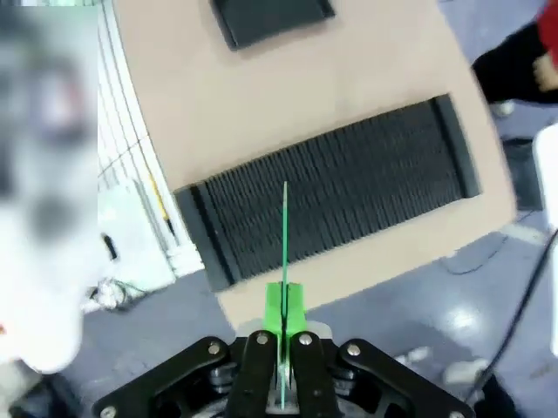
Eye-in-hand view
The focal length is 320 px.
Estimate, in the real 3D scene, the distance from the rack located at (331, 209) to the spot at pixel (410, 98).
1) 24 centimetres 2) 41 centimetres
1) 24 centimetres

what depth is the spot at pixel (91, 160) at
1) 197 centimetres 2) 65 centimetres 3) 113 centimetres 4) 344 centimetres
2) 65 centimetres

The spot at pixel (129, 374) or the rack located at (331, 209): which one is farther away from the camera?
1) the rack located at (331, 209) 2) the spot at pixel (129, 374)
2) the spot at pixel (129, 374)

